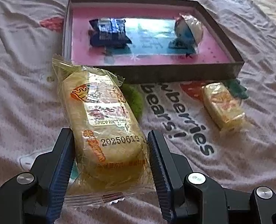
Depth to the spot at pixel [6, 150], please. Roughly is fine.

0.23 m

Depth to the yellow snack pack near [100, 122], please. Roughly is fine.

0.12 m

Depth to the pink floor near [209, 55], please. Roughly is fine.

0.40 m

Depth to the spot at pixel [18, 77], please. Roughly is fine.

0.30 m

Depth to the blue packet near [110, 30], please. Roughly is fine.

0.37 m

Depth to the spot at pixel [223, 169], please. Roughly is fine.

0.25 m

